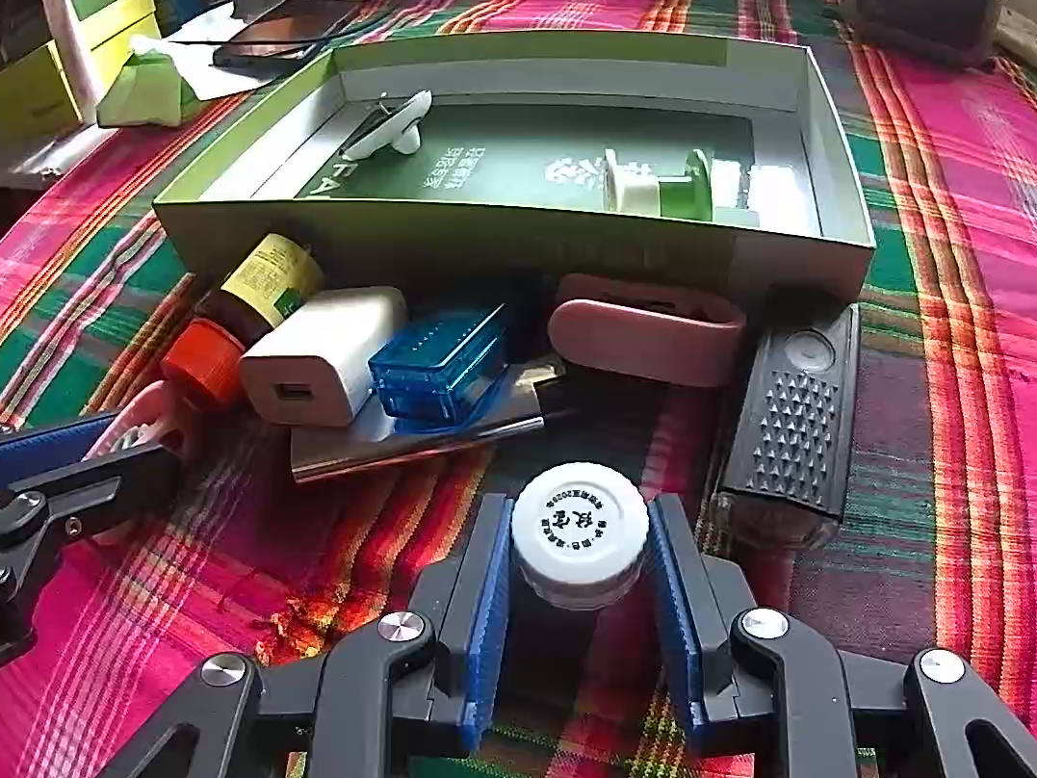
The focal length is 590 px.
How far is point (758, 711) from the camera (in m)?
0.065
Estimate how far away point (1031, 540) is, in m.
0.113
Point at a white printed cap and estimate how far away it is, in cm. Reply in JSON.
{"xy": [579, 537], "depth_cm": 10.8}
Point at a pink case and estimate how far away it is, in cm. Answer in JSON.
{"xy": [646, 330], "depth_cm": 14.0}
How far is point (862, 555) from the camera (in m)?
0.119
